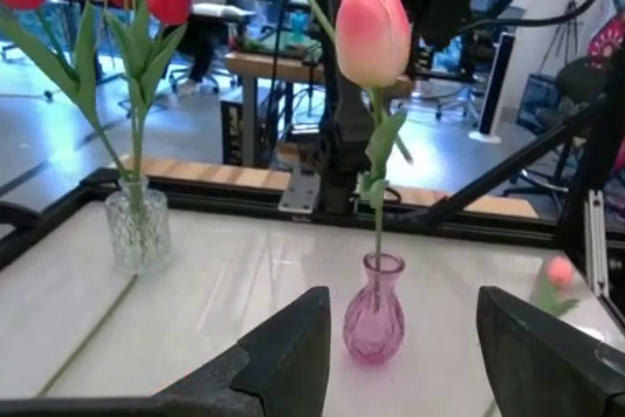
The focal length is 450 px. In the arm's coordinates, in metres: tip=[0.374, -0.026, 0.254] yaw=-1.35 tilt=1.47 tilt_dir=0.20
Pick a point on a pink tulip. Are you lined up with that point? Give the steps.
Pink tulip: pixel (373, 29)
Spot straight below the gripper: below the image
Gap right in the image ≈ -0.015 m
Gap up in the image ≈ 0.113 m
Image right, in the arm's axes = (cos(yaw), sin(yaw)) = (cos(-1.35), sin(-1.35)) = (0.219, -0.976)
Image up, in the arm's axes = (-sin(yaw), cos(yaw)) = (0.976, 0.219)
Move = gap right × image right + gap up × image up = -0.015 × (0.219, -0.976) + 0.113 × (0.976, 0.219) = (0.107, 0.039) m
Goal = tip + move = (0.374, -0.026) + (0.107, 0.039) = (0.481, 0.013) m
Distance to move = √(0.107² + 0.039²) = 0.114 m
Lined up (within 0.02 m)? 0.114 ≥ 0.02, so no
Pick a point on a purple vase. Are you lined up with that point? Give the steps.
Purple vase: pixel (376, 317)
Spot straight below the gripper: below the image
Gap right in the image ≈ 0.025 m
Gap up in the image ≈ 0.235 m
Image right, in the arm's axes = (cos(yaw), sin(yaw)) = (cos(-1.35), sin(-1.35)) = (0.219, -0.976)
Image up, in the arm's axes = (-sin(yaw), cos(yaw)) = (0.976, 0.219)
Move = gap right × image right + gap up × image up = 0.025 × (0.219, -0.976) + 0.235 × (0.976, 0.219) = (0.235, 0.027) m
Goal = tip + move = (0.374, -0.026) + (0.235, 0.027) = (0.609, 0.001) m
Distance to move = √(0.235² + 0.027²) = 0.237 m
Lined up (within 0.02 m)? 0.237 ≥ 0.02, so no
